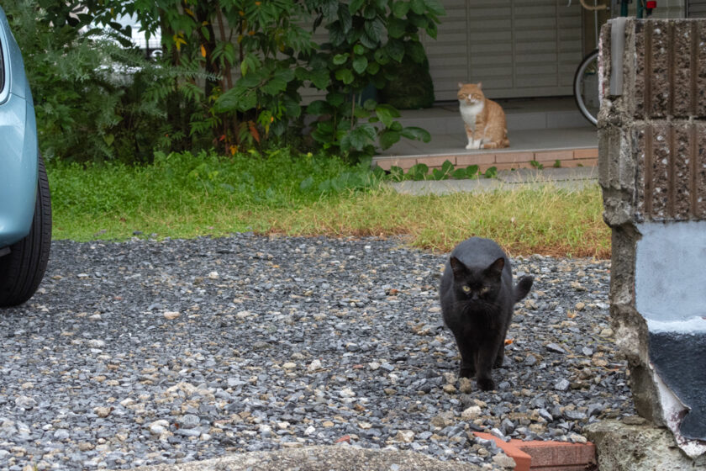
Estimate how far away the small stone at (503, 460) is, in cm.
493.7
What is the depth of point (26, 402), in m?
5.508
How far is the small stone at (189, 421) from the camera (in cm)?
529.3
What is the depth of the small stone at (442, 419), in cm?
545.3
